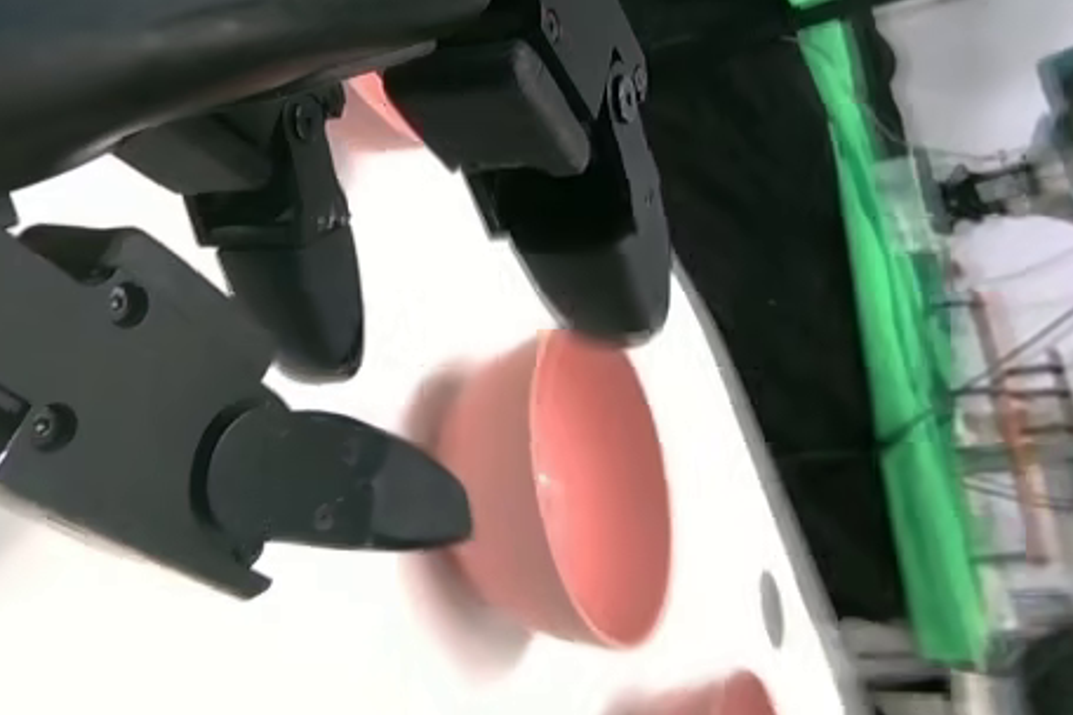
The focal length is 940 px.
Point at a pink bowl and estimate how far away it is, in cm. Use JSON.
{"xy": [589, 478], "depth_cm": 39.7}
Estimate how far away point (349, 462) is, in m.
0.11
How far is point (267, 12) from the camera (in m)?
0.07
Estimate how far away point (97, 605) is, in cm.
20.4
